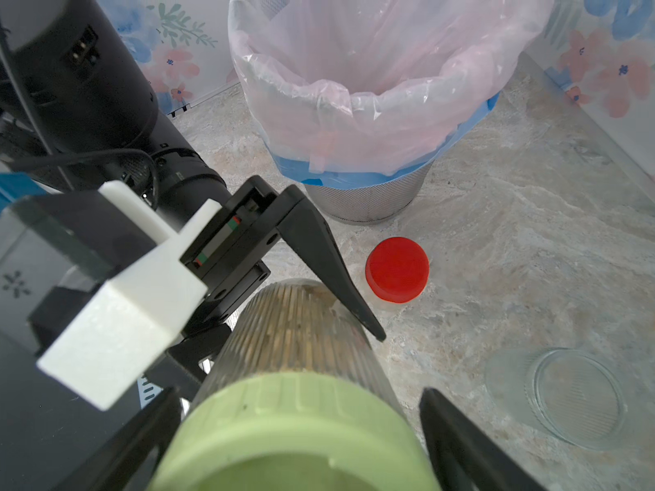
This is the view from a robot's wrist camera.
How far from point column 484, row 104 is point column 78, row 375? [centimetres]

around 36 cm

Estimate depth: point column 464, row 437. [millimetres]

around 74 mm

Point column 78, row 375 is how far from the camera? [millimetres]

around 63 mm

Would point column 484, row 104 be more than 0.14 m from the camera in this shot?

yes

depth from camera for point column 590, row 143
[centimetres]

around 49 cm

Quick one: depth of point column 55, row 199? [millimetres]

around 64 mm

